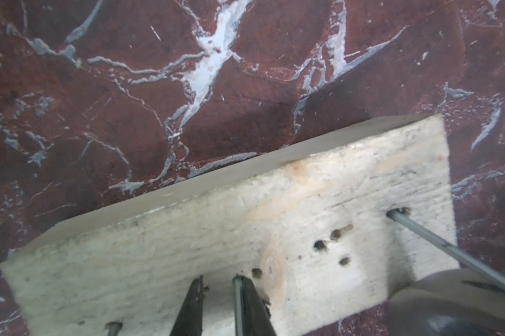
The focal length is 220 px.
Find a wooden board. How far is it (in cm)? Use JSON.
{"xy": [115, 265], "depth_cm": 9.0}
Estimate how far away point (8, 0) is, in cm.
11.2
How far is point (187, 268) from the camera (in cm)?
9.4
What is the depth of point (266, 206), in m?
0.09
